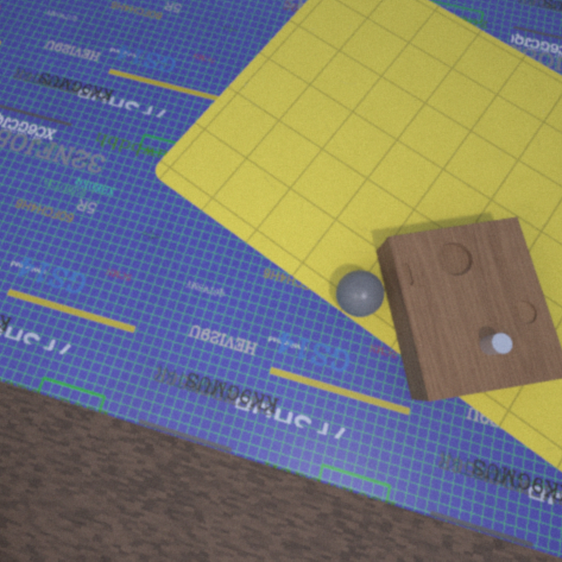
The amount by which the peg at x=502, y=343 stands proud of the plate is 2 cm.
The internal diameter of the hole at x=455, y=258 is 3 cm.
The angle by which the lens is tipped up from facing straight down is 14 deg.
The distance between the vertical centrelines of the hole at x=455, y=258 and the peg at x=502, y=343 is 8 cm.
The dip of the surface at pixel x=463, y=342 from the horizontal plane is 0 deg.
